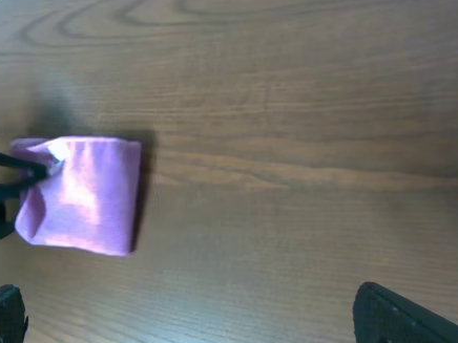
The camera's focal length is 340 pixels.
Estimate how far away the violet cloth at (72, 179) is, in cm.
34.0
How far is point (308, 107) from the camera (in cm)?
32.3
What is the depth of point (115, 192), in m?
0.34
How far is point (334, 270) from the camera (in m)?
0.27
